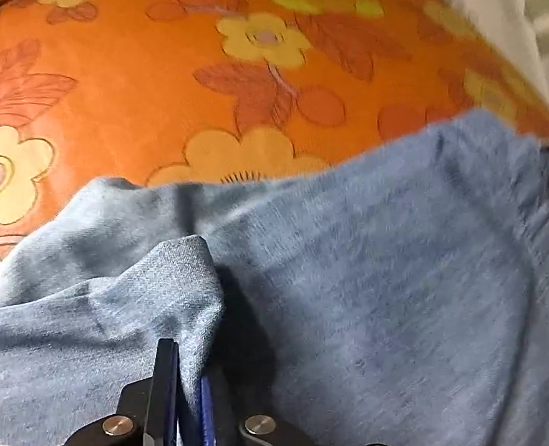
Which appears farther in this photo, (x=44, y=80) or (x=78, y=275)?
(x=44, y=80)

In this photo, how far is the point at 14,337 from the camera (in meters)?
0.102

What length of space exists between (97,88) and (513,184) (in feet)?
0.780

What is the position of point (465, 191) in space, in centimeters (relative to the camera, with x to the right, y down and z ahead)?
(9.3, -1.6, 16.8)

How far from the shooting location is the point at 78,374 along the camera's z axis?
0.104m

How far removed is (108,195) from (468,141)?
0.573ft

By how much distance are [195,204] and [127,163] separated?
58mm

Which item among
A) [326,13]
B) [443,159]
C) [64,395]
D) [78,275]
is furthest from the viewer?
[326,13]

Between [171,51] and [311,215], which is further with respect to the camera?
[171,51]

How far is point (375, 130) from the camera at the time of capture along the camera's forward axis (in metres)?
0.227

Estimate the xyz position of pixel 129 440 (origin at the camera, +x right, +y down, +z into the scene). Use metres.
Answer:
(-0.028, 0.045, 0.066)

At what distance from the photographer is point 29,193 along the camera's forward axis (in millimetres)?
161

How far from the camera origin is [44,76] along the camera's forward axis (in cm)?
19.9

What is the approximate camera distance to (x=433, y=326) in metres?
0.141

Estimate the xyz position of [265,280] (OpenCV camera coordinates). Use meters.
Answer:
(-0.003, 0.020, 0.136)

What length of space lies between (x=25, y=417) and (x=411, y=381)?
138 mm

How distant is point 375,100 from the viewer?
24.1cm

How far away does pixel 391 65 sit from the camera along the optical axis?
267 millimetres

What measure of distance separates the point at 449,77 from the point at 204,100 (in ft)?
0.681

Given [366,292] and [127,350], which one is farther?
[366,292]

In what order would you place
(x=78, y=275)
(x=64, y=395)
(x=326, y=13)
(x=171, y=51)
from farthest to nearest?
(x=326, y=13) → (x=171, y=51) → (x=78, y=275) → (x=64, y=395)

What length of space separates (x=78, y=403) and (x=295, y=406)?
72 millimetres

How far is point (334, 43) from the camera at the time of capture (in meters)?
0.264
